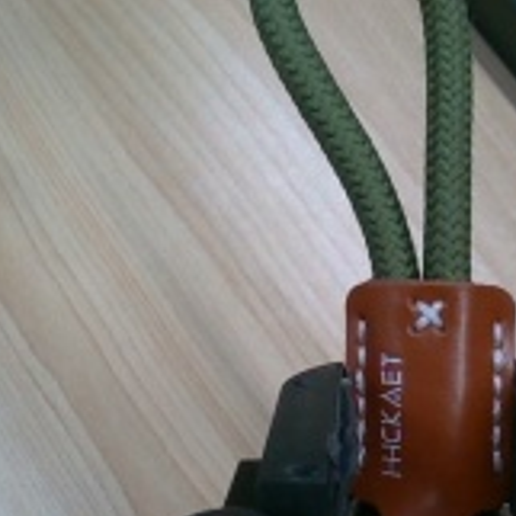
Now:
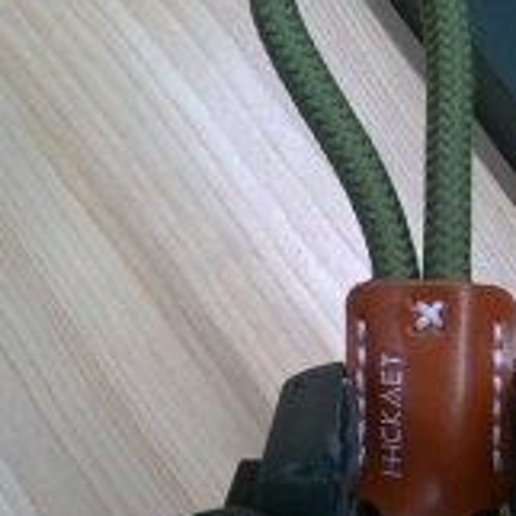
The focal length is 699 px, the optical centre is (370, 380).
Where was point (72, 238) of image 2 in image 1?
[140, 210]
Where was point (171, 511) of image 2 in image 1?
[236, 464]
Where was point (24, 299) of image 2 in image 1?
[96, 267]
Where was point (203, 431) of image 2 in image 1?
[266, 387]
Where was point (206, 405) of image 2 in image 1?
[269, 362]
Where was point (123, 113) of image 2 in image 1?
[187, 94]
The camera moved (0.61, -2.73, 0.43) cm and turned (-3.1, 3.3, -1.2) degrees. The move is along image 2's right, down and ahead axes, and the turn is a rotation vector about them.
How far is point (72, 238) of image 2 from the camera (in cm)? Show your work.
Match in image 1: (140, 210)
Lens distortion: small
With the camera's turn undone = (140, 210) rotated by (3.1, -3.3, 1.2) degrees = (95, 160)
Disparity in y = 160 - 238 = -78 px
Pixels from centre = 160 - 380 = -220 px
Depth = (focal length * move down - pixels from centre * move ahead) / disparity = (699 * (-2.73) - (-220) * 0.43) / (-78) = (-1908.27 - (-94.6)) / (-78) = -1813.67 / (-78) = 23.3 cm
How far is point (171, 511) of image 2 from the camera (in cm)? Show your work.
Match in image 1: (236, 464)
Lens distortion: small
With the camera's turn undone = (236, 464) rotated by (3.1, -3.3, 1.2) degrees = (193, 423)
Disparity in y = 423 - 511 = -88 px
Pixels from centre = 423 - 380 = 43 px
Depth = (focal length * move down - pixels from centre * move ahead) / disparity = (699 * (-2.73) - 43 * 0.43) / (-88) = (-1908.27 - 18.49) / (-88) = -1926.76 / (-88) = 21.9 cm
